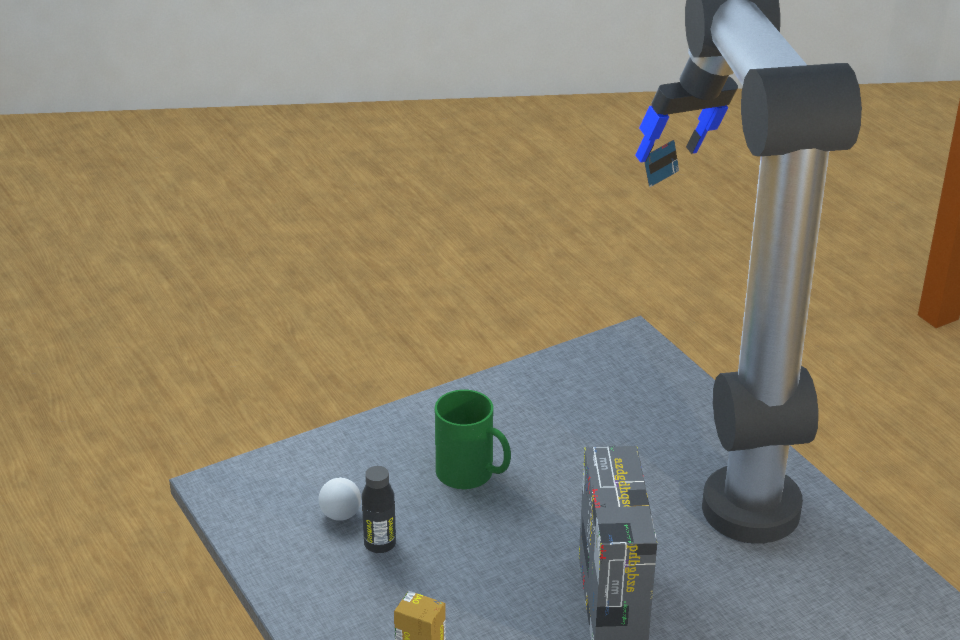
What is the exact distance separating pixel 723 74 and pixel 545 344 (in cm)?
142.0

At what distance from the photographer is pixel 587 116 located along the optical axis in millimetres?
4534

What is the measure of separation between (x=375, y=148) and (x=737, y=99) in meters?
1.060

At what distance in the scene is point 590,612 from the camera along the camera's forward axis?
6.522 ft

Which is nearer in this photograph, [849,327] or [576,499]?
[576,499]

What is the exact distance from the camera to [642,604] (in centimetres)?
191.8

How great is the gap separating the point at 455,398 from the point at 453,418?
0.034 meters

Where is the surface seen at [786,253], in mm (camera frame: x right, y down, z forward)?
(362, -78, 1908)

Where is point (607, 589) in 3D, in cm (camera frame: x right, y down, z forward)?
(15.0, 31.7, 190.1)

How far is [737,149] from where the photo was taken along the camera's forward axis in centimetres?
438.3

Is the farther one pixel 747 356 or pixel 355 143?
pixel 355 143

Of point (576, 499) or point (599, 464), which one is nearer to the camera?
point (599, 464)

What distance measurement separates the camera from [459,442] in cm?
217.1

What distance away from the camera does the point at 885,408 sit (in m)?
3.459

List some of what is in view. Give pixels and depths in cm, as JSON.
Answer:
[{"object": "box", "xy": [616, 544], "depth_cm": 186.0}, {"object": "ball", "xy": [339, 499], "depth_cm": 213.0}]

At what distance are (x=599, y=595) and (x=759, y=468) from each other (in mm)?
316

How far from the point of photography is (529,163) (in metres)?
4.316

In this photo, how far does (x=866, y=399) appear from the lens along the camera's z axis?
348.4 cm
